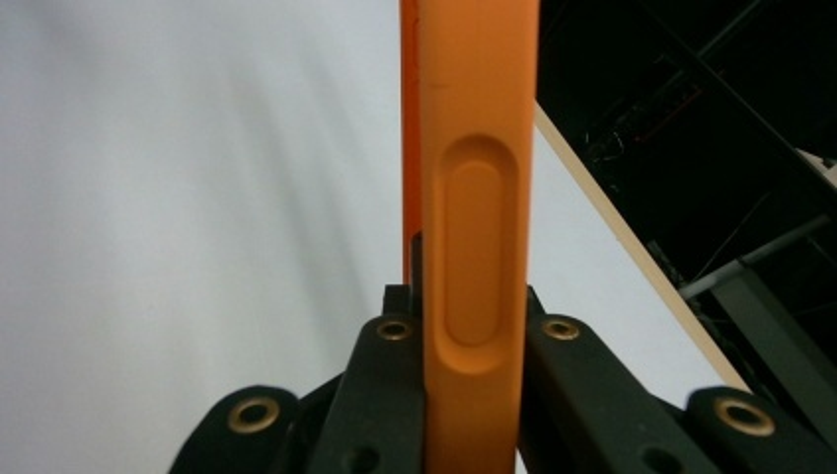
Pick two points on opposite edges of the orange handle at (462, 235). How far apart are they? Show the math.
Physical size: about 1.3 cm
Edge pixels: (425, 234), (526, 238)
Size in the image = sqrt((526 - 425)^2 + (238 - 234)^2) = 101 px
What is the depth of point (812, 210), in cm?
137.2
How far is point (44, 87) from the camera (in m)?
0.22
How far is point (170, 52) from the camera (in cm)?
27.9
